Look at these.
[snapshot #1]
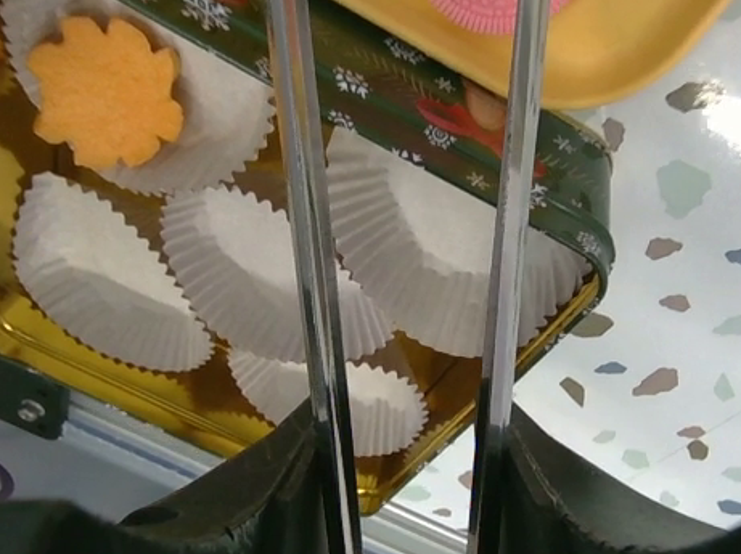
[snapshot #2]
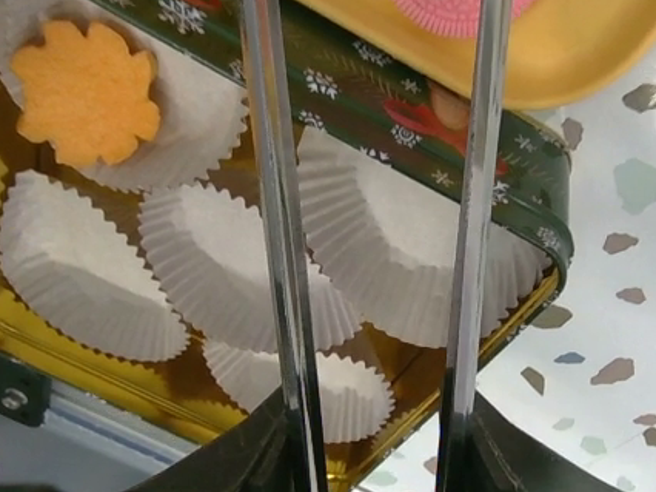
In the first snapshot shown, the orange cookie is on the left.
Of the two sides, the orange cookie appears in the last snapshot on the left.
